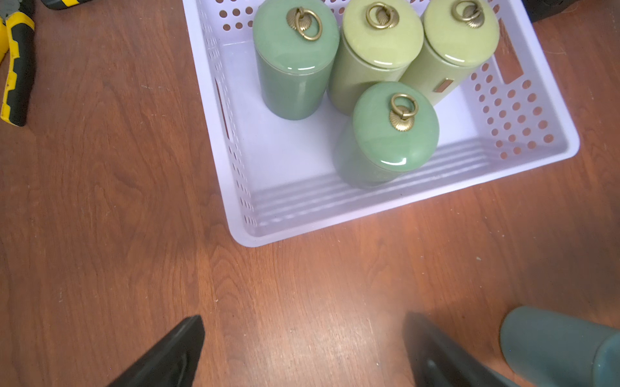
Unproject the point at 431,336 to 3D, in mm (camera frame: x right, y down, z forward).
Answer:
(45, 46, 78)

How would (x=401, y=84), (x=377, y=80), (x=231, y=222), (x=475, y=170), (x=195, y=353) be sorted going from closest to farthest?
(x=195, y=353) → (x=231, y=222) → (x=401, y=84) → (x=377, y=80) → (x=475, y=170)

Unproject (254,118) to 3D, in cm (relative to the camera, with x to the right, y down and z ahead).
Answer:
(-6.2, -9.3, 26.8)

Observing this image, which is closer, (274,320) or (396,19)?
(396,19)

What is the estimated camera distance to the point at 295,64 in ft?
0.627

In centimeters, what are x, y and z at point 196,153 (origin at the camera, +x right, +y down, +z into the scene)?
(-12.8, -5.0, 25.6)

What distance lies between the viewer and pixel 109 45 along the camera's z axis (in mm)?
267

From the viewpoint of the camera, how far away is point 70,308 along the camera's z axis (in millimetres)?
220

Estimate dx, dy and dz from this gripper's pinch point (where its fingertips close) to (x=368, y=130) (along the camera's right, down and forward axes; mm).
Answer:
(54, -105, 90)

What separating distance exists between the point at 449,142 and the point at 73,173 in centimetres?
45.5

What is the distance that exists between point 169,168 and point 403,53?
269mm

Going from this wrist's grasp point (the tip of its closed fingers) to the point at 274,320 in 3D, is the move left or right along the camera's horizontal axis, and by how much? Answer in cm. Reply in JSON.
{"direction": "left", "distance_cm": 3.4}

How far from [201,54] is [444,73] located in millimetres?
236

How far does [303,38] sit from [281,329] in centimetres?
26.9

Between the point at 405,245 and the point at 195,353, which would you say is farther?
the point at 405,245

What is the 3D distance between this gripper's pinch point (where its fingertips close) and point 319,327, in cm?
16.8

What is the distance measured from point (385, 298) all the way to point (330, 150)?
0.582 ft

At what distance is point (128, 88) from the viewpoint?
0.855 feet

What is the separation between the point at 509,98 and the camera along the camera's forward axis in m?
0.253

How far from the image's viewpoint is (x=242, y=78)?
27.4cm

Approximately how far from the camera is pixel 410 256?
0.859 ft

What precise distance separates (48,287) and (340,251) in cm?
30.7

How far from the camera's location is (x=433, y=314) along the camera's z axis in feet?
0.833

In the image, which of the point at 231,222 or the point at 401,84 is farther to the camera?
the point at 401,84

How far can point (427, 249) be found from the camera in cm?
26.5

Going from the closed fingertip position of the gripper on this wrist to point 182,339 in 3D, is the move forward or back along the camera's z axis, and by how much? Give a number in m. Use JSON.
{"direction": "back", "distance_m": 0.022}

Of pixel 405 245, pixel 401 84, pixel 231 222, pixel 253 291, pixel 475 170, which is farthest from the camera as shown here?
pixel 475 170
